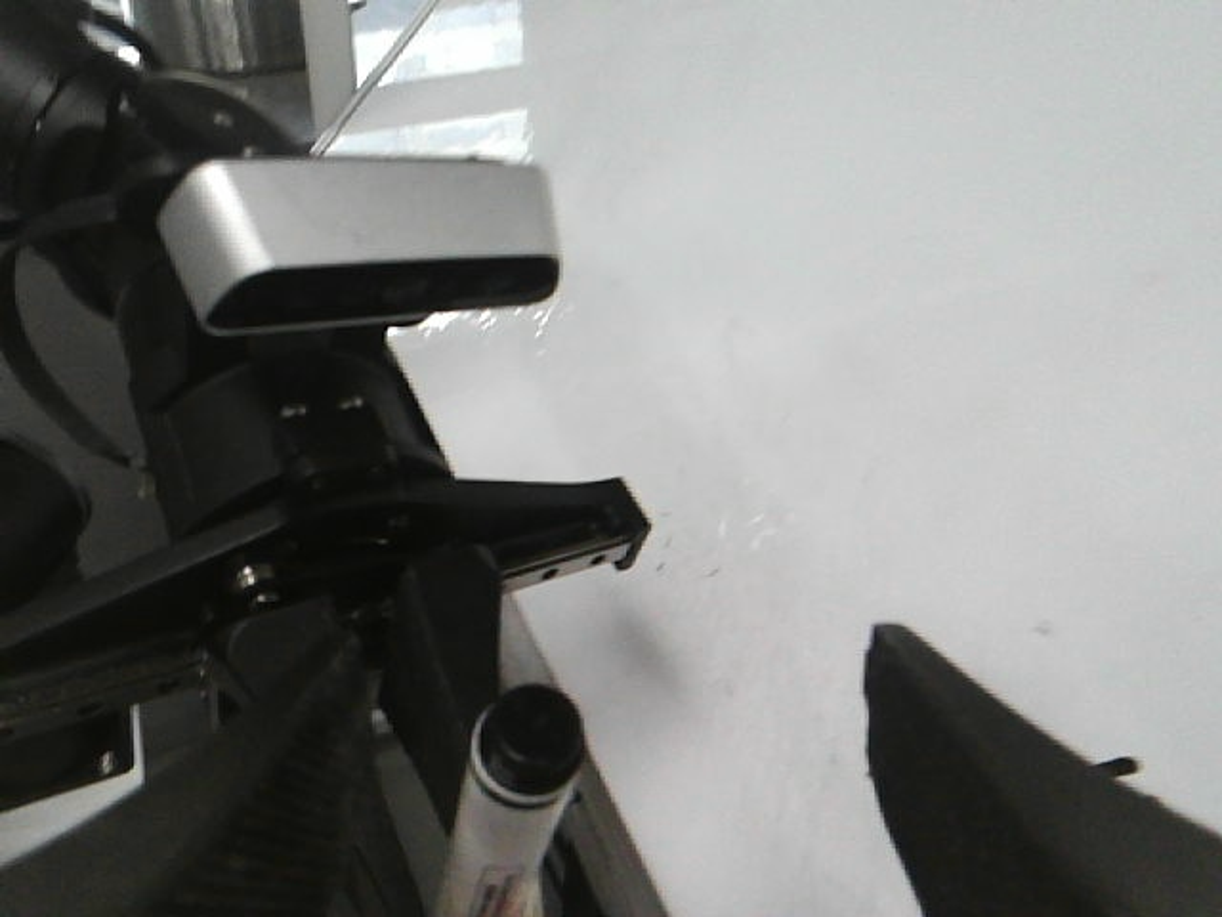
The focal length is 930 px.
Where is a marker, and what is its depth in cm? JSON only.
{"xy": [527, 744], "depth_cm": 12.4}
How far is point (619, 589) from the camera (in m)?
0.375
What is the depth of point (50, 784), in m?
0.439
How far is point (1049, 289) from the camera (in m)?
0.311
